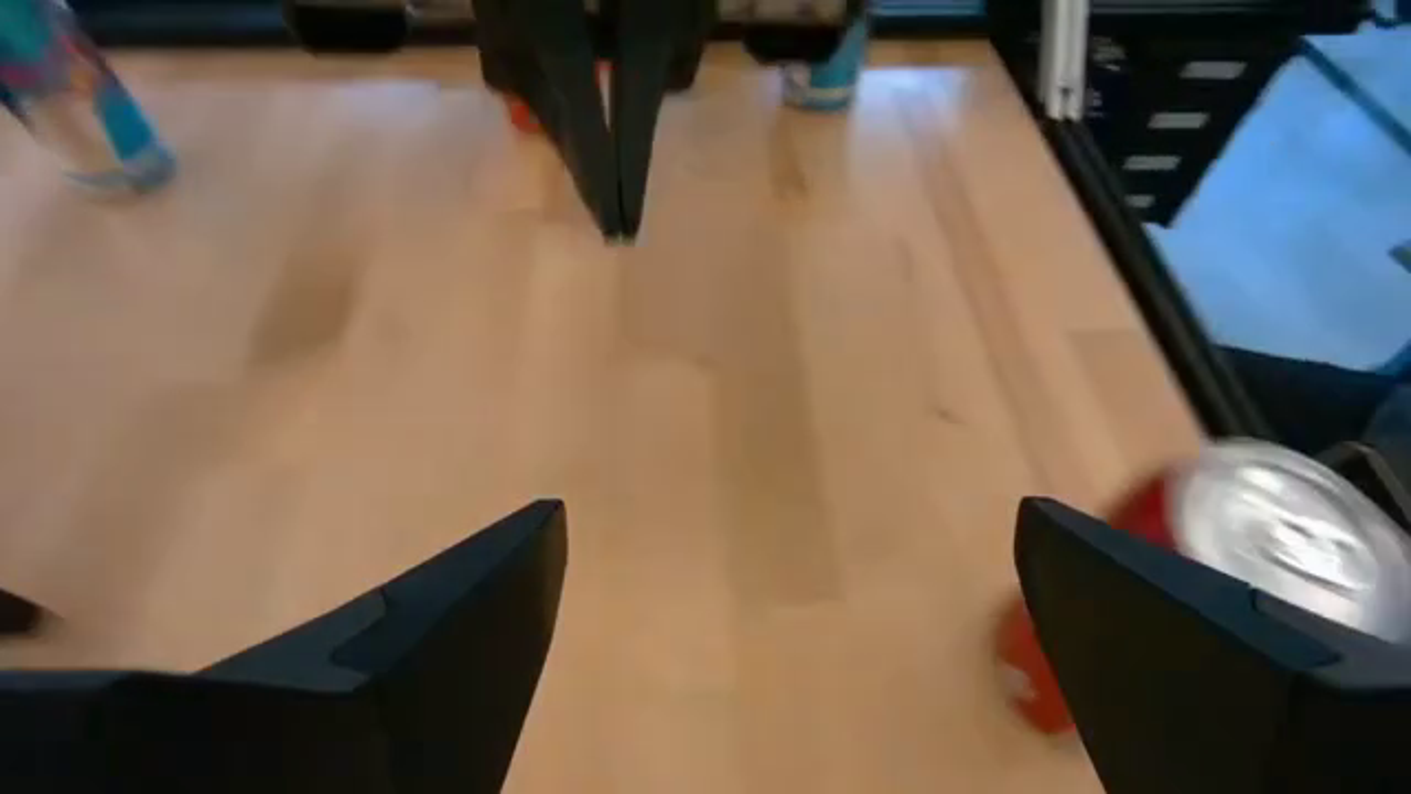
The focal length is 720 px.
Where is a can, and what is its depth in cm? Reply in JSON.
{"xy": [821, 84], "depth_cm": 47.0}
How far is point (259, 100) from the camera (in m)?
0.48
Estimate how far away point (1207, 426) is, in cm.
34.8
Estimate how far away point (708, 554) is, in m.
0.30
